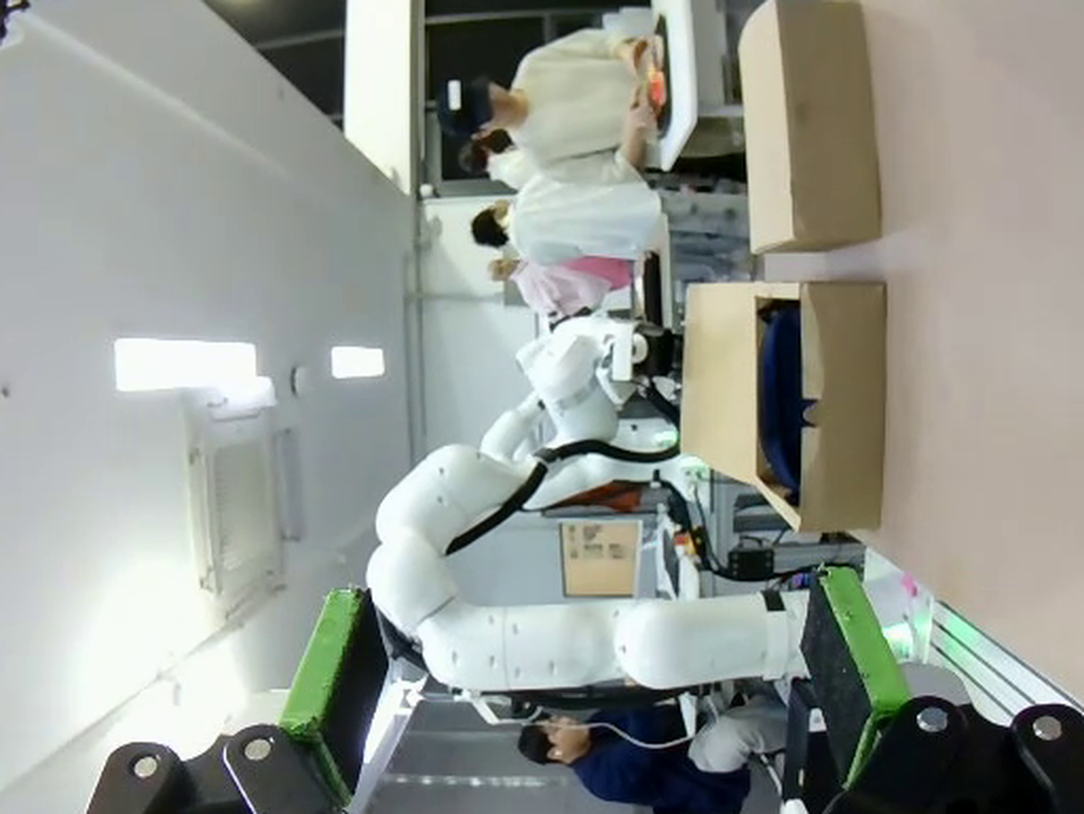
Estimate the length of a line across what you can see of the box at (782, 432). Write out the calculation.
Physical span ≈ 25.2 cm
Endpoints: (782, 284), (782, 516)
Span in pixels = 516 − 284 = 232 px
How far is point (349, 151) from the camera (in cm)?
464.1
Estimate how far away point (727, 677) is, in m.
0.906
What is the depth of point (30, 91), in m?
1.739
